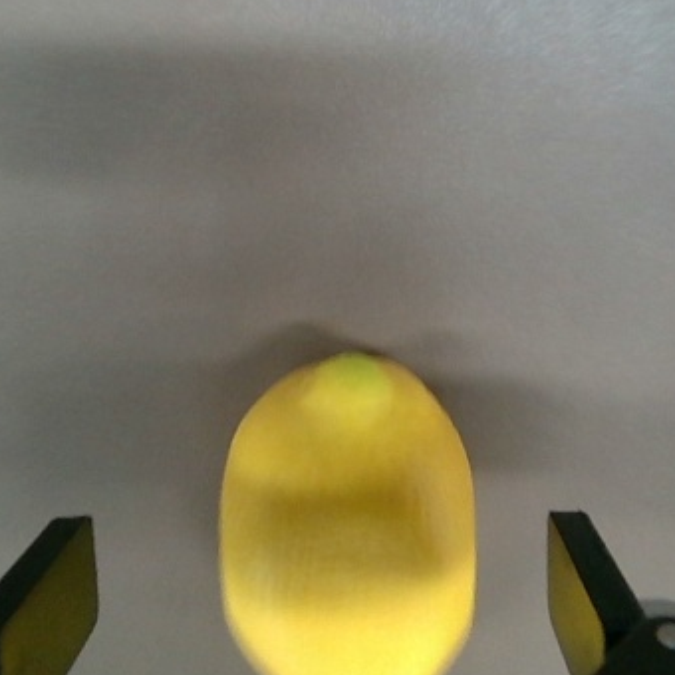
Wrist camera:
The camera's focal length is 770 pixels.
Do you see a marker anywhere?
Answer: No.
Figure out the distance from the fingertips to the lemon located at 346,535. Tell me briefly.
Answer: Roughly 0.006 meters.
